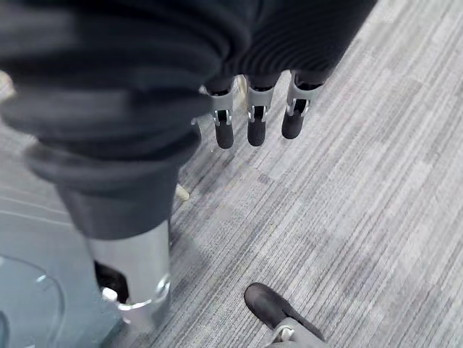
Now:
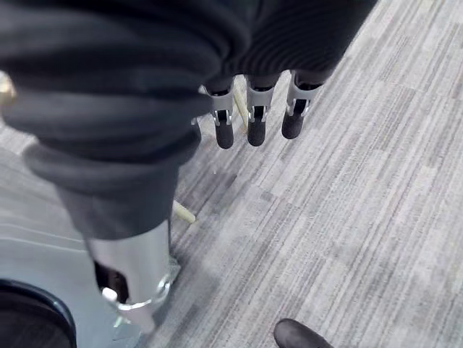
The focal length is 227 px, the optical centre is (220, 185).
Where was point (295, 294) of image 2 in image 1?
[283, 275]
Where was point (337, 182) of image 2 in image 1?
[335, 170]
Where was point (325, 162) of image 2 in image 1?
[325, 149]
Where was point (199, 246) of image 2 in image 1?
[191, 224]
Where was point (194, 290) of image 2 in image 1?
[184, 266]
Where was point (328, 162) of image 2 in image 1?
[328, 150]
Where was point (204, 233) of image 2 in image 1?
[197, 211]
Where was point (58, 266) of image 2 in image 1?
[51, 241]
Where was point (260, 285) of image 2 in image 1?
[251, 265]
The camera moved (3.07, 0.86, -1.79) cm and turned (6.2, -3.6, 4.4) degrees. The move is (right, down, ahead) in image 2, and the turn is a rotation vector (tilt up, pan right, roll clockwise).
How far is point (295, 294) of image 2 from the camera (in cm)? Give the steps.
Match in image 1: (283, 275)
Lens distortion: small
With the camera's turn undone = (283, 275) rotated by (-6.2, 3.6, -4.4) degrees = (311, 301)
Parallax in x = 311 - 295 = 16 px
Pixels from centre = 311 - 220 = 91 px
Depth = (focal length · move right - pixels from centre · move ahead) / parallax = (227 · 3.07 - 91 · (-1.79)) / 16 = (696.89 - (-162.89)) / 16 = 859.78 / 16 = 53.7 cm
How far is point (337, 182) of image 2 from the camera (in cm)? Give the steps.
Match in image 1: (335, 170)
Lens distortion: small
With the camera's turn undone = (335, 170) rotated by (-6.2, 3.6, -4.4) degrees = (352, 185)
Parallax in x = 352 - 337 = 15 px
Pixels from centre = 352 - 220 = 132 px
Depth = (focal length · move right - pixels from centre · move ahead) / parallax = (227 · 3.07 - 132 · (-1.79)) / 15 = (696.89 - (-236.28)) / 15 = 933.17 / 15 = 62.2 cm
